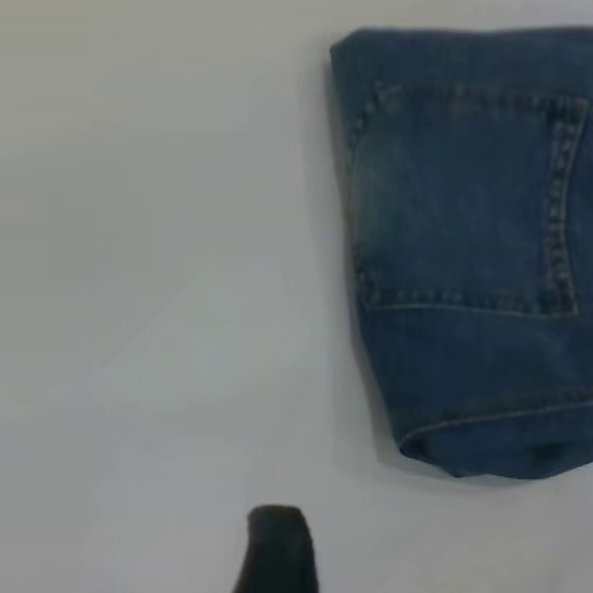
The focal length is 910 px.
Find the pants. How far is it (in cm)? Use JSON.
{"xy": [515, 241], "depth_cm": 47.8}
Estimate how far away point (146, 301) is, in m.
0.481
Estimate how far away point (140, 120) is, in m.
0.504
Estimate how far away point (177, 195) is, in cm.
49.6
